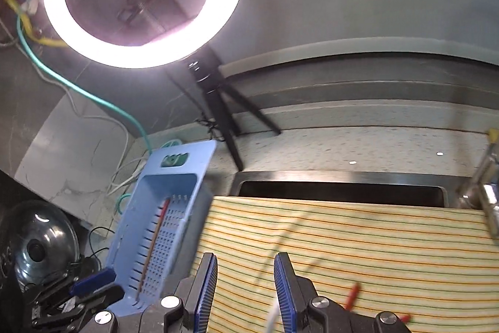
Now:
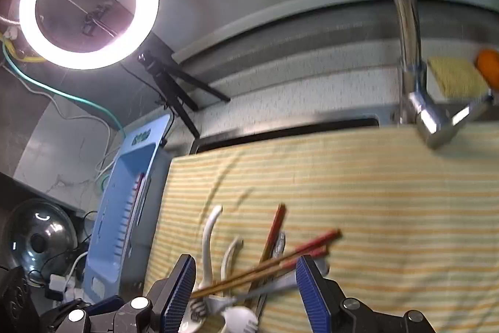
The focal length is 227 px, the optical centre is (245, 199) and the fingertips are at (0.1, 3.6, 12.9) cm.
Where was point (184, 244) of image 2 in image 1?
[232, 304]
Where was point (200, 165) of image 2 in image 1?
[254, 213]
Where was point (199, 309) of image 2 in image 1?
out of view
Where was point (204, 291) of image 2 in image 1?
out of view
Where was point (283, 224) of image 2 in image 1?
[356, 303]
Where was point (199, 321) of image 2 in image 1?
out of view
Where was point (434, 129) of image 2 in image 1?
out of view
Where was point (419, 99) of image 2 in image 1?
[495, 193]
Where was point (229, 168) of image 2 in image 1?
[294, 227]
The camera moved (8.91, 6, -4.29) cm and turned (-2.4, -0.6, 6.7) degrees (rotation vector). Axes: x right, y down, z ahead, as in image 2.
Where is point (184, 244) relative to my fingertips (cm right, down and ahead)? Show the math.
Match in image 1: (232, 304)
Lens distortion: small
Without the rotation = (232, 304) rotated by (2.4, 0.6, -6.7) degrees = (246, 293)
Shift in x = 246 - 184 = 62 px
Pixels from centre = 246 - 245 = 1 px
Depth = (focal length * move right - pixels from centre * move ahead) / shift = (227 * 8.91 - 1 * (-4.29)) / 62 = (2022.57 - (-4.29)) / 62 = 2026.86 / 62 = 32.7 cm
Right of the camera ≈ -9.0 cm
Down from the camera ≈ 6.6 cm
Offset = (right, down, depth) - fingertips = (-9.0, 6.6, 32.7) - (0.1, 3.6, 12.9) = (-9.1, 3.0, 19.8) cm
Between the fingers? no
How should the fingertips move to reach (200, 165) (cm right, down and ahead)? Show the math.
Match in image 1: (254, 213)
Lens distortion: small
Without the rotation = (254, 213) rotated by (2.4, 0.6, -6.7) degrees = (257, 202)
Shift in x = 257 - 200 = 57 px
Pixels from centre = 257 - 245 = 12 px
Depth = (focal length * move right - pixels from centre * move ahead) / shift = (227 * 8.91 - 12 * (-4.29)) / 57 = (2022.57 - (-51.48)) / 57 = 2074.05 / 57 = 36.4 cm
Right of the camera ≈ -7.3 cm
Down from the camera ≈ -5.7 cm
Offset = (right, down, depth) - fingertips = (-7.3, -5.7, 36.4) - (0.1, 3.6, 12.9) = (-7.4, -9.3, 23.5) cm
Between the fingers? no
